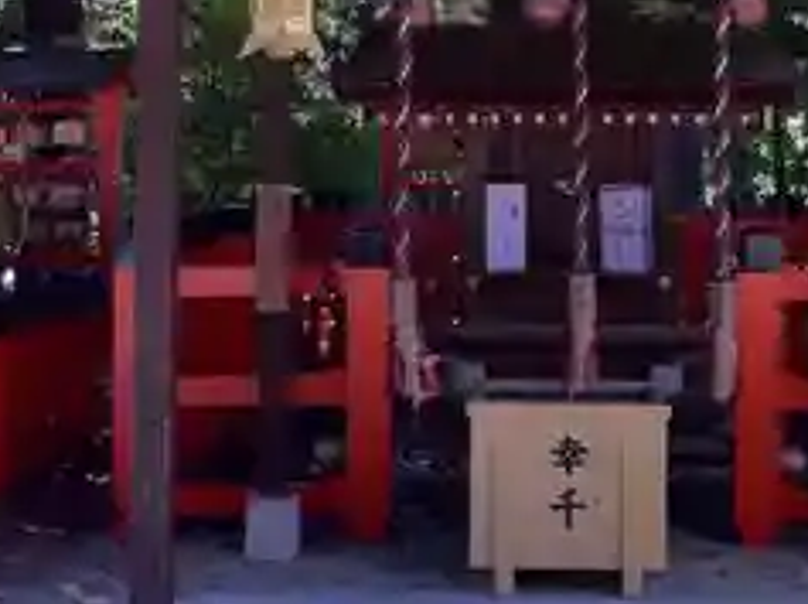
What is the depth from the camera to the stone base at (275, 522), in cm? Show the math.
Edges: (271, 495), (271, 561)
Actual span across the view ~ 30.9 cm
Apparent span = 561 - 495 = 66 px
Focal length ~ 2040 px
Distance = focal length * actual span / apparent span = 2040 * 30.9 / 66 = 955.1 cm
